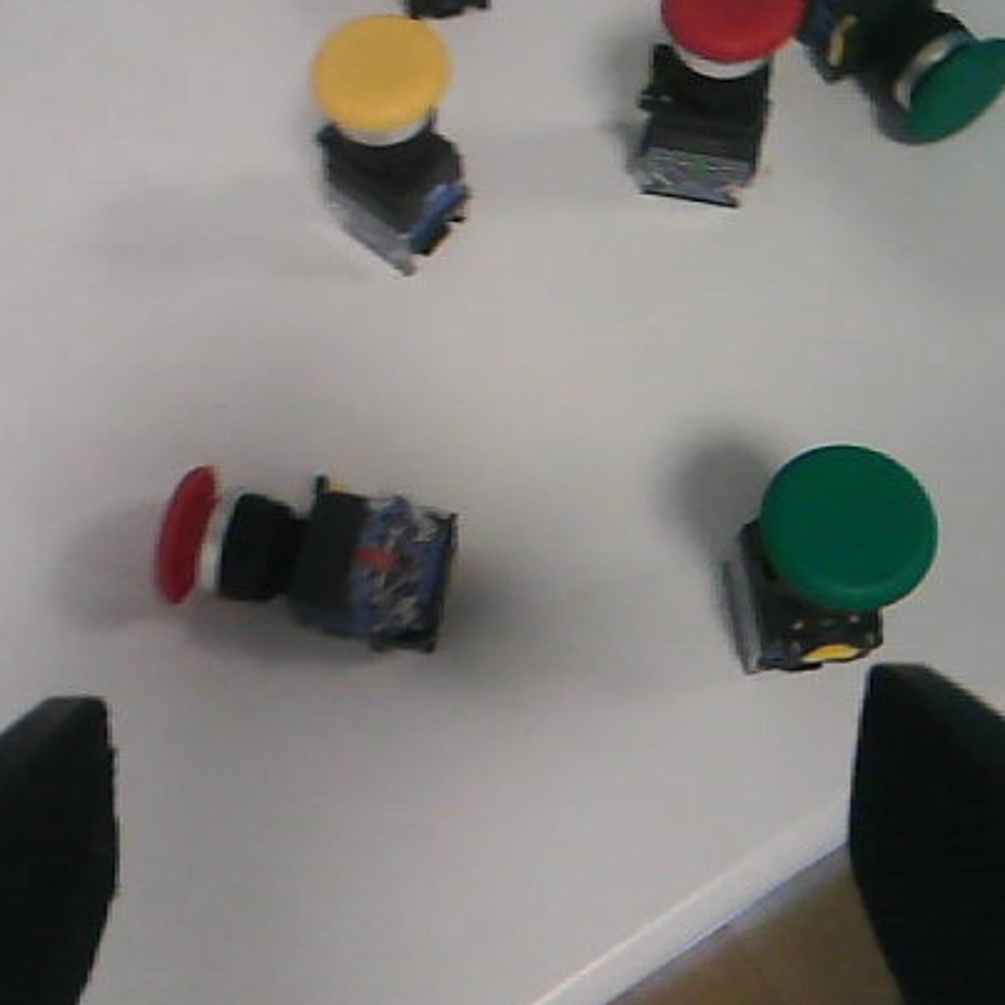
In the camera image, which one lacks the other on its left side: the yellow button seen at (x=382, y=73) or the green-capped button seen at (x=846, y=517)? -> the yellow button
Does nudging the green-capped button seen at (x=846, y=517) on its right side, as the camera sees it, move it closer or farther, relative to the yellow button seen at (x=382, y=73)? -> closer
